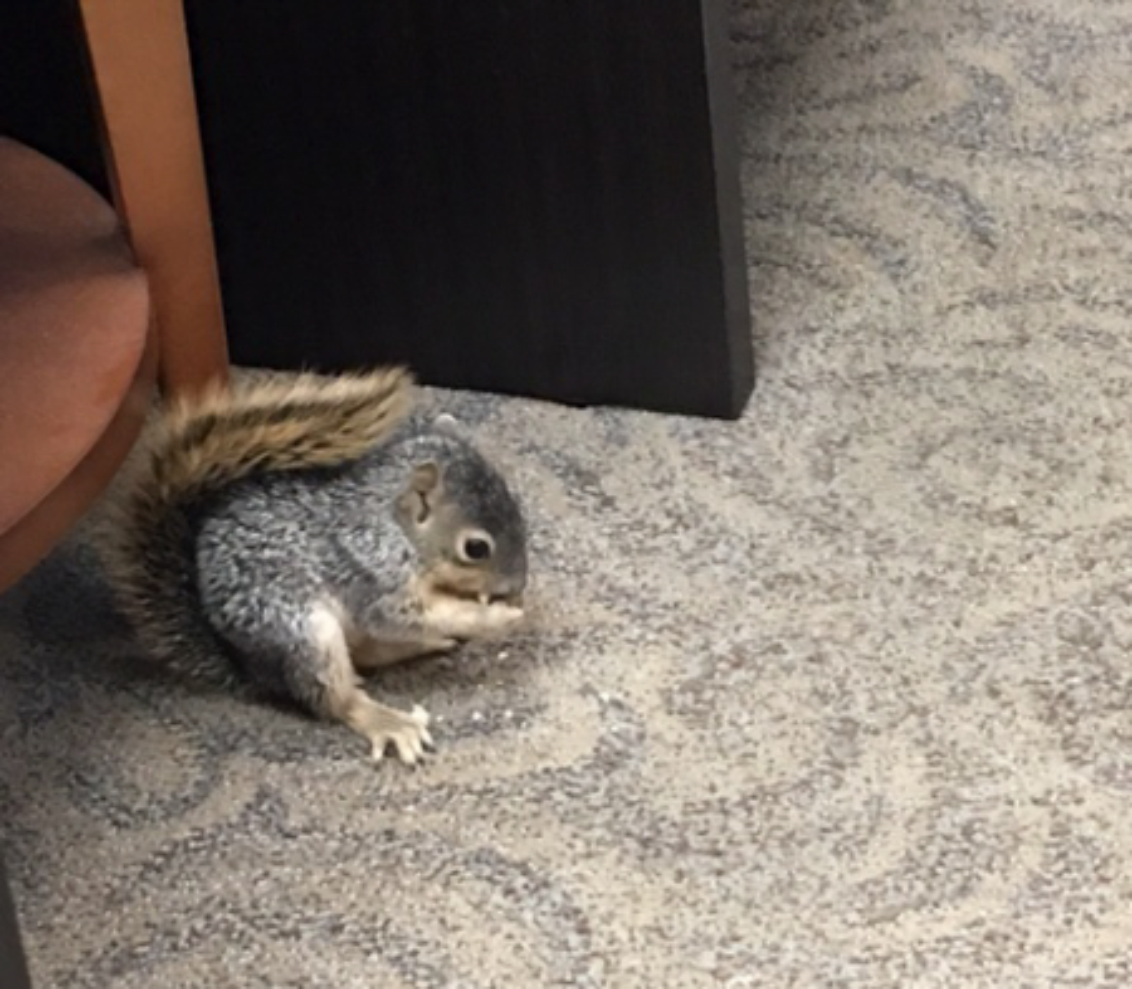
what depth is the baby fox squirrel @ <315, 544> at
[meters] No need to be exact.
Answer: 1.00 m
